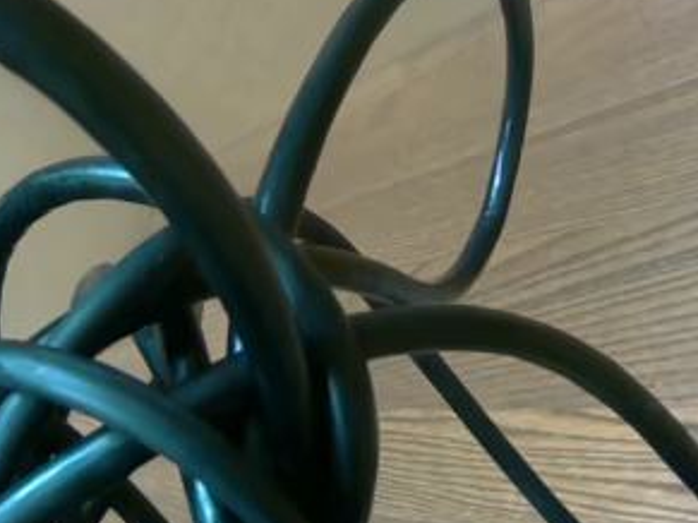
Operator: Quick check: how far is the spot at (238, 502) from the spot at (406, 10) in millimeters? No need to be exact. Say it as you would aloud.
Robot: Seven hundred nine millimetres.
Operator: Is the spot at (564, 111) farther from the camera than the spot at (603, 505), or is it the other way around?
Robot: The spot at (564, 111).
Operator: how much deeper in the frame is the spot at (406, 10) than the spot at (317, 327)
(in millimeters) No need to be exact. Say it as you would aloud.
Robot: Six hundred forty-nine millimetres.
Operator: I need to know: is the spot at (238, 502) nearer the camera than the spot at (188, 99) is? Return a boolean.
Robot: True
Operator: For this image, determine the depth of the spot at (622, 233). (in millimeters) No need to be exact. Say it as you would aloud.
Robot: Four hundred sixty-nine millimetres.
